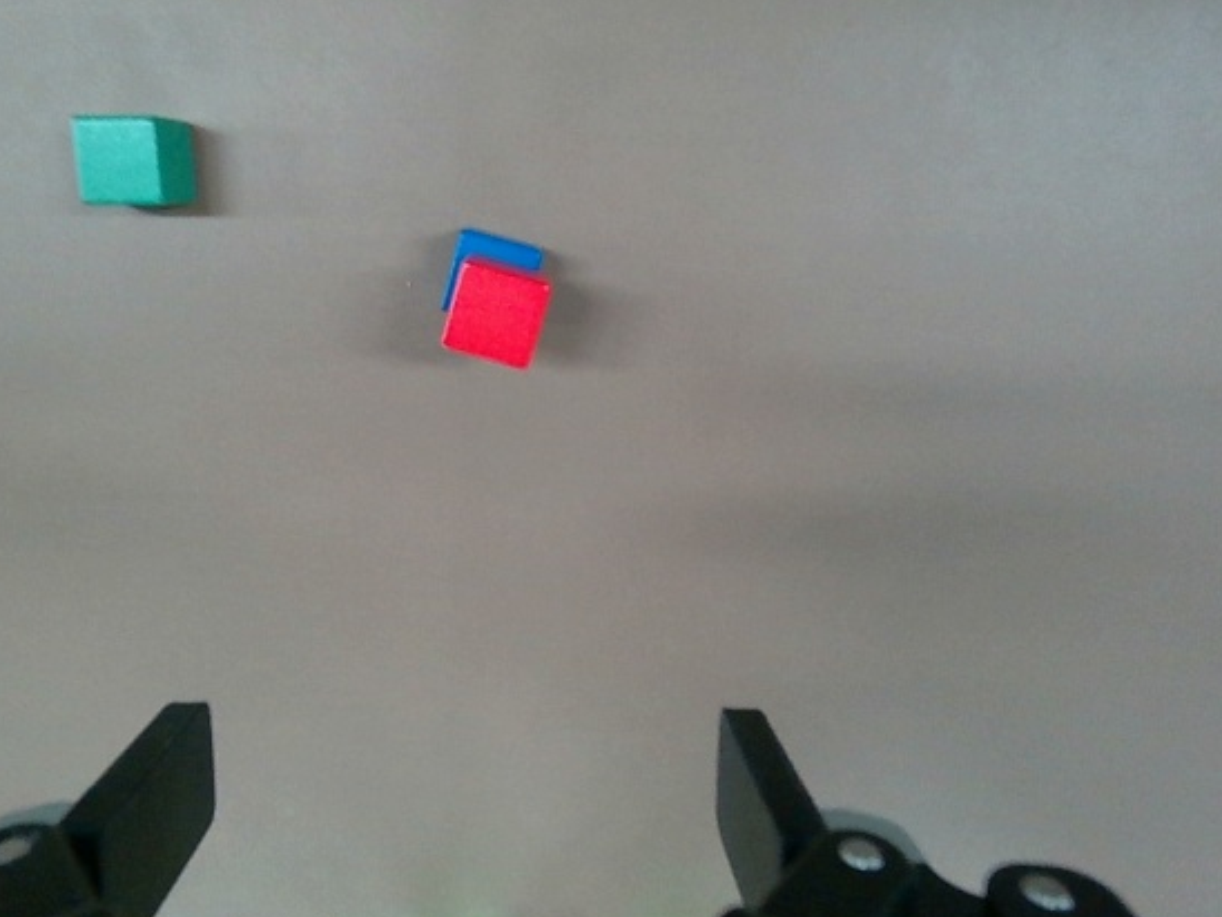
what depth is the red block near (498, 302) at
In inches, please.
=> 18 inches.
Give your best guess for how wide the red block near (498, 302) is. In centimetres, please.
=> 5 centimetres.
